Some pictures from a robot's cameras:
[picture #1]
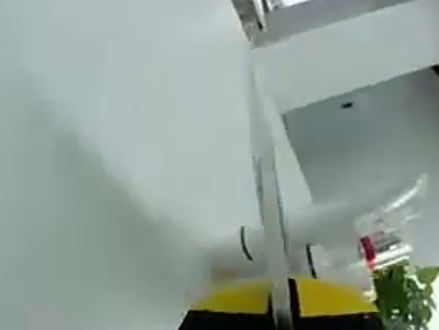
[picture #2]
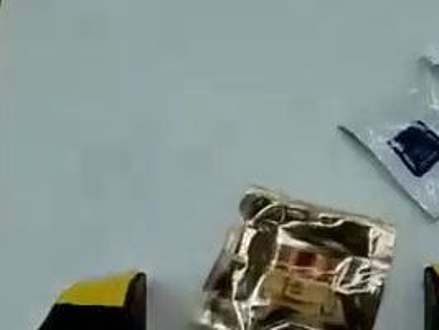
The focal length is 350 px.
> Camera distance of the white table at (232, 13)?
8.4 inches
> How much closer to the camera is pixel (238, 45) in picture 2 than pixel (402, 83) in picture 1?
127.0 inches
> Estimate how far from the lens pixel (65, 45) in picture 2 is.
9.0 inches
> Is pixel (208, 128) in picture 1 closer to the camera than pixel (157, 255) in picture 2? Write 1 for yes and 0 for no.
0
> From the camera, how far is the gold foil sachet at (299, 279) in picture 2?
4.9 inches
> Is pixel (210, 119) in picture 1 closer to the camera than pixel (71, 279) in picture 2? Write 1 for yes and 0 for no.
0
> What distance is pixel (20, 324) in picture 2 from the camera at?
5.1 inches
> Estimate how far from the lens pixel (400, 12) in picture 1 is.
90.3 inches
